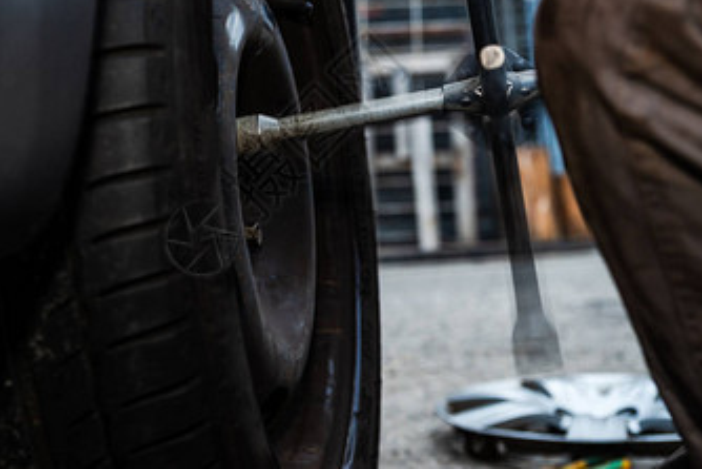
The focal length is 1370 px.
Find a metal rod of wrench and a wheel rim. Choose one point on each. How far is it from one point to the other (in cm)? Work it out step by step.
Metal rod of wrench: at (379, 110), depth ≈ 91.2 cm
Wheel rim: at (265, 192), depth ≈ 95.7 cm
Offset in the image plane ≈ 9.4 cm
Depth offset = 95.7 − 91.2 = 4.5 cm
Total distance = √(offset in the image plane² + depth offset²) = √(9.4² + 4.5²) = 10.4 cm
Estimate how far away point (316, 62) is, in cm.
104.8
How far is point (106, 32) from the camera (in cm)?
68.5
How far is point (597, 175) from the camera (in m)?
0.663
